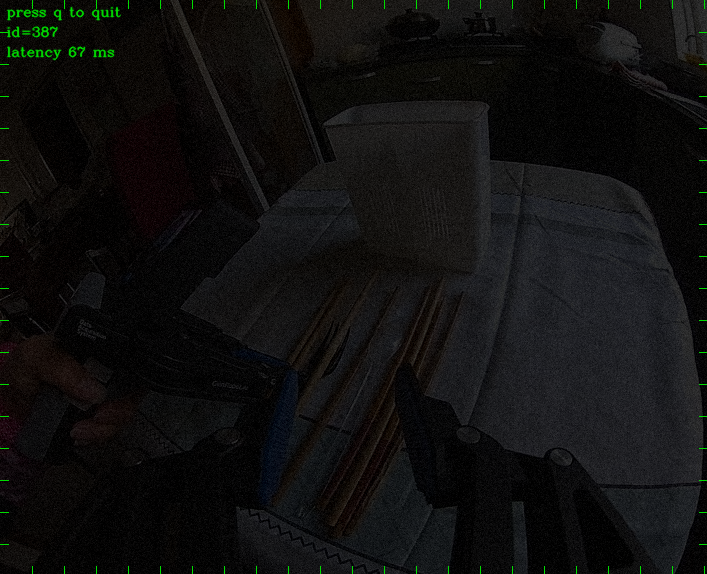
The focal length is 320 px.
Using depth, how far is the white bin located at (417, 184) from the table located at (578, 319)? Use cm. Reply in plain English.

Somewhere around 19.2cm.

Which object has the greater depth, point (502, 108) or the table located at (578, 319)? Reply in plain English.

I'd go with point (502, 108).

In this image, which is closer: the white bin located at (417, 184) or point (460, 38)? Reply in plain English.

The white bin located at (417, 184) is closest.

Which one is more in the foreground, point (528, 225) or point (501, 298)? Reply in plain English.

Point (501, 298) is closest.

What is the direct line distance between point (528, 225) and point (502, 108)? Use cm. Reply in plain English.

Roughly 157.2cm.

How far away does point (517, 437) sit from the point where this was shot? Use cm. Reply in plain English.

Estimated at 19.0cm.

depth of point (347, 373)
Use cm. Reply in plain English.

Maybe 26.6cm.

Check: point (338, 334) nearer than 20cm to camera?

No.

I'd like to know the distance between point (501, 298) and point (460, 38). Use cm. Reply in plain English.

They're about 195.4cm apart.

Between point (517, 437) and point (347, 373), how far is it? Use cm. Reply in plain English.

Close to 14.9cm.

